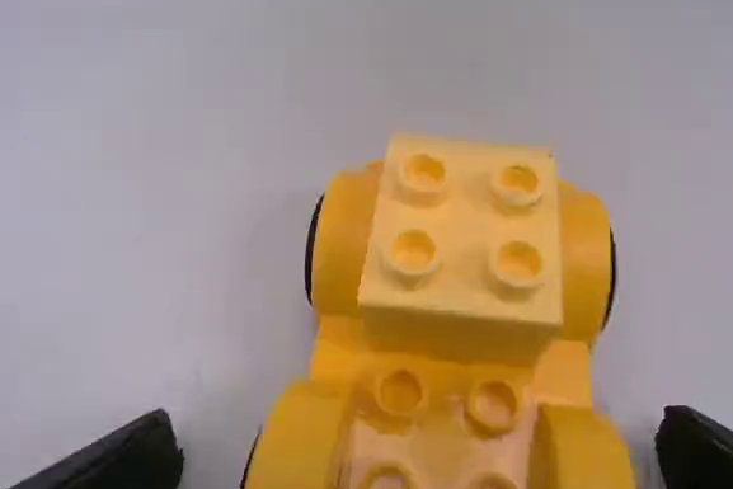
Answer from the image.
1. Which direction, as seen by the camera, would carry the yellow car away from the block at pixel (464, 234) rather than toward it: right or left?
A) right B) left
B) left
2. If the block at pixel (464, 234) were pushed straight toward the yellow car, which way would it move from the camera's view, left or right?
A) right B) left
B) left
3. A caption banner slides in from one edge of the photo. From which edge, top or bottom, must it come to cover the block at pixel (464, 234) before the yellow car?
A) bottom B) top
B) top
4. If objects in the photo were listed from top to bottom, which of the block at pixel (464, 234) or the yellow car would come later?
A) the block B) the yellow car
B) the yellow car
